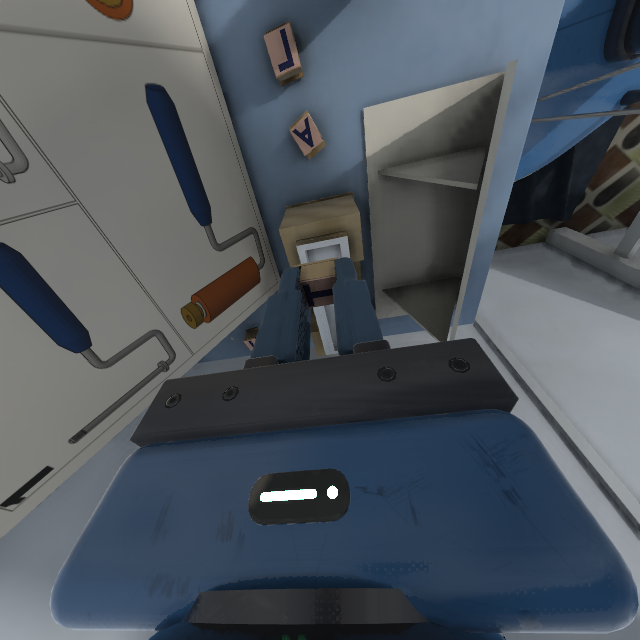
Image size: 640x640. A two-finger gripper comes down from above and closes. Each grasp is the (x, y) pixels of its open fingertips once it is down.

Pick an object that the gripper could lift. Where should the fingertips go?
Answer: [[289, 151], [327, 118]]

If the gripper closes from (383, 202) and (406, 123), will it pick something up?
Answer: No

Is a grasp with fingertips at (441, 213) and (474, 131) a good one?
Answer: Yes

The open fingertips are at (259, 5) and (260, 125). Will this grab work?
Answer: No

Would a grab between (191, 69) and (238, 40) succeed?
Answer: No

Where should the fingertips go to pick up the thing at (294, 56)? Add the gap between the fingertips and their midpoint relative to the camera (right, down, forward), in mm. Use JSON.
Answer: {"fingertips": [[261, 72], [312, 47]], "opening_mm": 42, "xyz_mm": [-26, -201, 182]}

